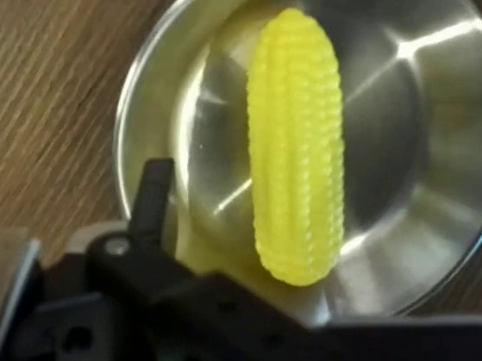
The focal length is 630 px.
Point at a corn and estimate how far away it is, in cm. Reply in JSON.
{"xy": [295, 96], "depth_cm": 19.2}
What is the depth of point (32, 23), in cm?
21.3
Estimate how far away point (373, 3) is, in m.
0.227
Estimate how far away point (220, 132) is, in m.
0.231
